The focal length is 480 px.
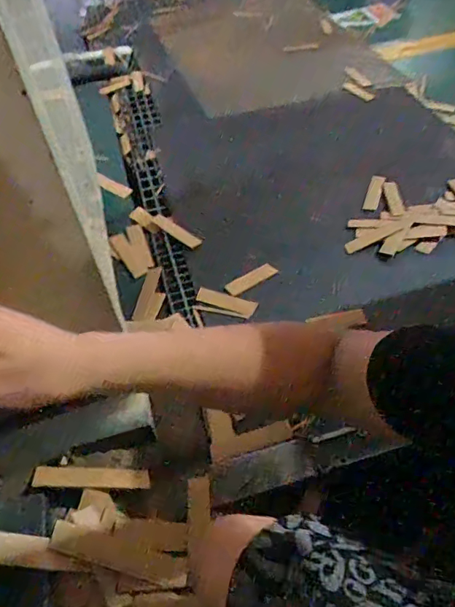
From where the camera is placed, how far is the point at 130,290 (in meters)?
1.227

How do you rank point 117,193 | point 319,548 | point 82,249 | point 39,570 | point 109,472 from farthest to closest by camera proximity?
point 117,193 → point 109,472 → point 39,570 → point 82,249 → point 319,548

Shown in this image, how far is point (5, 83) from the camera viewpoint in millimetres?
480

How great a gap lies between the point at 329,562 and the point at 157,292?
2.677 feet

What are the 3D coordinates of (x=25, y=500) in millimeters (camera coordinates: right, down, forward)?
(-321, 311, 763)

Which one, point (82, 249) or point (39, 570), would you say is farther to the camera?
point (39, 570)

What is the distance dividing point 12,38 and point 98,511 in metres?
0.675

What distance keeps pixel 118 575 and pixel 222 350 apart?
0.413 meters

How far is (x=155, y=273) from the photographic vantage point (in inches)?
49.15

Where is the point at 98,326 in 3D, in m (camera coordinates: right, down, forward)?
(-0.177, 0.031, 0.655)

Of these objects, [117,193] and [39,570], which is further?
[117,193]

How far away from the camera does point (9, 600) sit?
678 mm

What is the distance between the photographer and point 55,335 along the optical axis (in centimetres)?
32.8

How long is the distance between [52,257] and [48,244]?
0.060 ft

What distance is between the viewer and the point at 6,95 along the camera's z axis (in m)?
0.490

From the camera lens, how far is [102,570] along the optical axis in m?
0.737

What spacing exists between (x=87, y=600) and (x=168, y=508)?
6.92 inches

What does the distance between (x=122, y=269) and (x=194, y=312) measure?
0.726ft

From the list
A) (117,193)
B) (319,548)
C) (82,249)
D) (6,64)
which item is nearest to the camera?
(6,64)

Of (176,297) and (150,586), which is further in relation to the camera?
(176,297)

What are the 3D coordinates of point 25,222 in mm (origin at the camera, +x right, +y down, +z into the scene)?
(-243, -98, 578)

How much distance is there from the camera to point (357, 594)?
19.68 inches

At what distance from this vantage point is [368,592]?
50.1 cm
